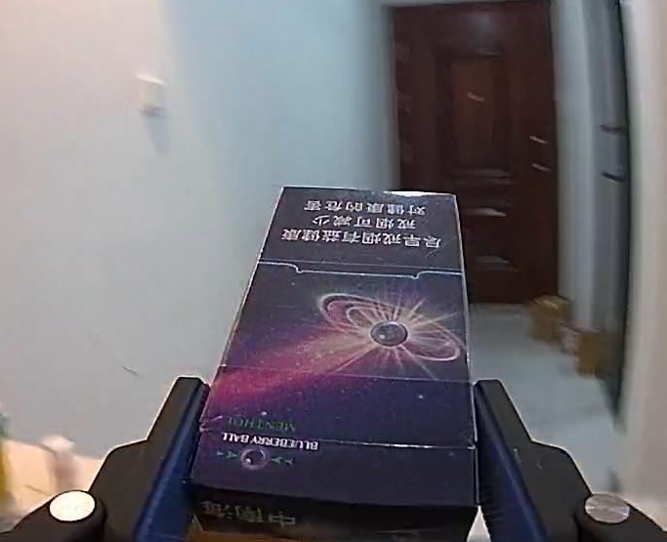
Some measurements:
From the viewpoint of this photo, the point at (198,271) is one hundred seventy-one centimetres away.
The depth at the point at (345,195) is sixteen centimetres.
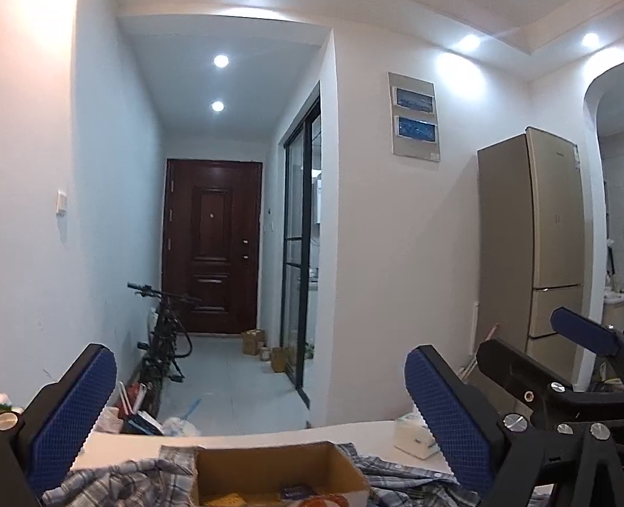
From the viewpoint of this photo, the point at (237,146) is four hundred seventeen centimetres away.
The depth at the point at (359,257) is one hundred seventy-five centimetres.
